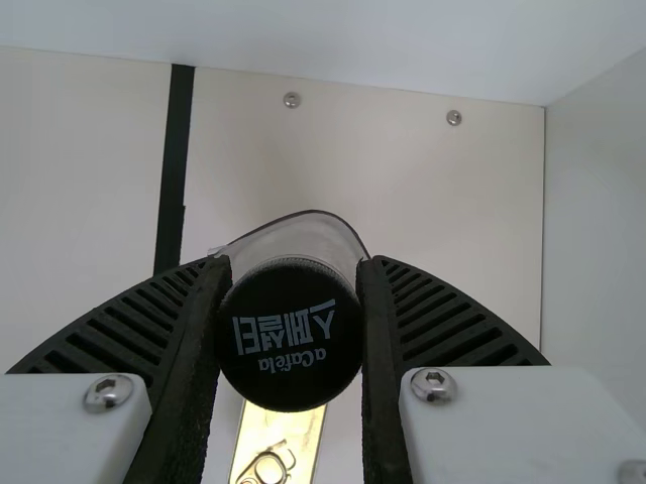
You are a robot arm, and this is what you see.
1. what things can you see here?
a capped container, gripper fingers, screws, pale panels, a dark strip
2. Depth to point (451, 123), please. (in m) Digits only.
0.340
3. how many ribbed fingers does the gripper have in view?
two
4. The black cap at pixel (290, 337) — depth, in m? Digits only.
0.094
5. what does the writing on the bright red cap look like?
the cap is black, not red, with pale lettering
